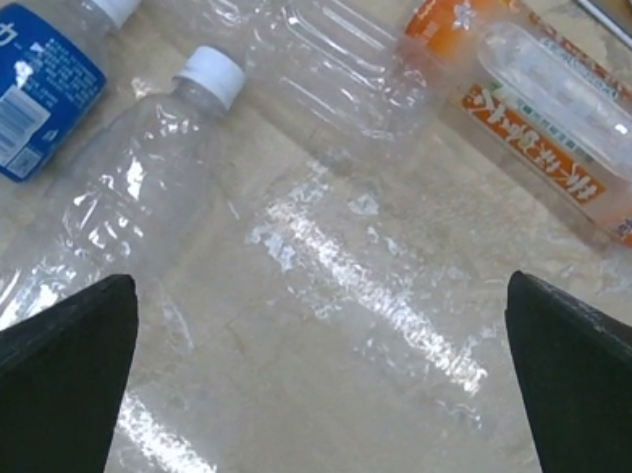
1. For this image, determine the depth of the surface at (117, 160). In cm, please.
29.4cm.
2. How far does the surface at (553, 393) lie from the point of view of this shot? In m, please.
0.117m.
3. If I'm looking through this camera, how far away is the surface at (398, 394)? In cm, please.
34.1cm.
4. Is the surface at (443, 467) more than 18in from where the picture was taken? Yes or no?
No.
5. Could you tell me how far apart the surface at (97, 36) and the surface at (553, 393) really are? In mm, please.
292mm.
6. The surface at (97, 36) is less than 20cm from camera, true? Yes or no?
No.
